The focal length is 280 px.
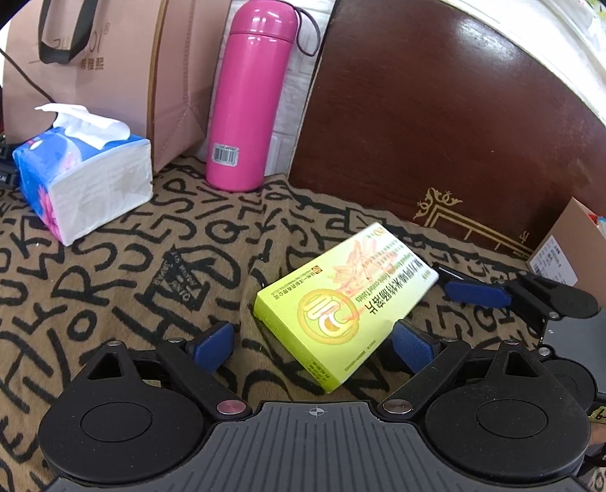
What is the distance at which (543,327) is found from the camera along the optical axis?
0.130m

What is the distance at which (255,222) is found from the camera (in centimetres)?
23.3

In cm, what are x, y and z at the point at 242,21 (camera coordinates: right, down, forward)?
(-6.4, -21.1, 18.2)

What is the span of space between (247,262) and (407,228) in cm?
17.8

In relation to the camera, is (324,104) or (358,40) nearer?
(358,40)

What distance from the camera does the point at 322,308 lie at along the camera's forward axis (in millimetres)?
156

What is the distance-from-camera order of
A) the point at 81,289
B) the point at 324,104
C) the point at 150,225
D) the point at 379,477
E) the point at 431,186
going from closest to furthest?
the point at 379,477 → the point at 81,289 → the point at 150,225 → the point at 324,104 → the point at 431,186

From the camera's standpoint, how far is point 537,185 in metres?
0.268

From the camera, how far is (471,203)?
0.306m

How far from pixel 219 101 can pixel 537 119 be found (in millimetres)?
347

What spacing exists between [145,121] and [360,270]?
21.1 centimetres

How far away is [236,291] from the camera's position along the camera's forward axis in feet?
0.572

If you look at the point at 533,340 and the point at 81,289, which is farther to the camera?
the point at 533,340

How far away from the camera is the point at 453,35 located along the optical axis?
191 mm

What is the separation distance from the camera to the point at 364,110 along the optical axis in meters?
0.264

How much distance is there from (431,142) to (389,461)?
0.304 metres

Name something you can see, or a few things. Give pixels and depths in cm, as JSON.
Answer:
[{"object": "paper bag", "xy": [114, 75], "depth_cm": 16.7}, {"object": "pink flask", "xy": [250, 94], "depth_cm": 22.4}, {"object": "dark wooden board", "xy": [454, 124], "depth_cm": 25.3}, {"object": "yellow box", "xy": [340, 306], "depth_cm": 16.0}, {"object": "tissue pack", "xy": [83, 178], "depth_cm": 14.4}, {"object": "letter-print cloth", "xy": [114, 287], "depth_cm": 15.0}]

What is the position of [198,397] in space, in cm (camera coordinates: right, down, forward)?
(-3.0, 3.7, 6.3)
